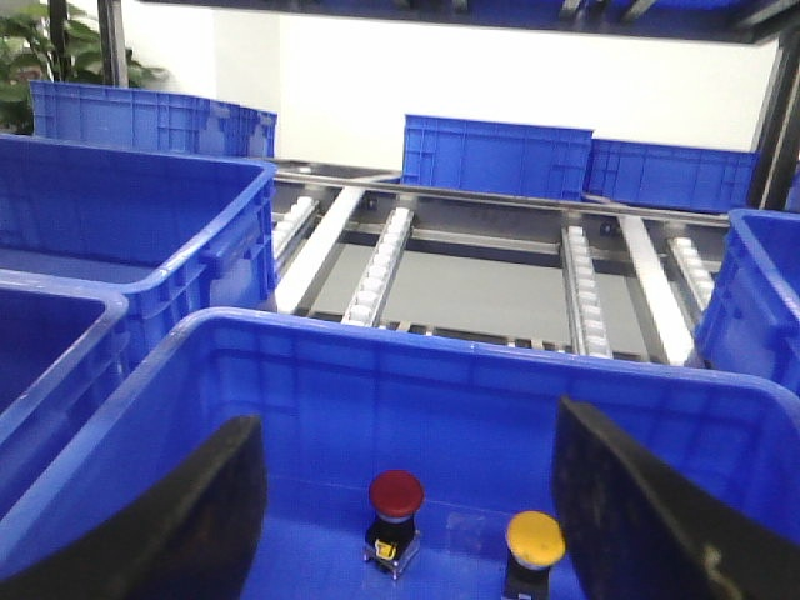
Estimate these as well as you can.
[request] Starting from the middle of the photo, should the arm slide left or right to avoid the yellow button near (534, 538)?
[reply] left
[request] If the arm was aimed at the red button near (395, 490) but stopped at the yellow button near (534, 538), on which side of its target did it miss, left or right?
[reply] right
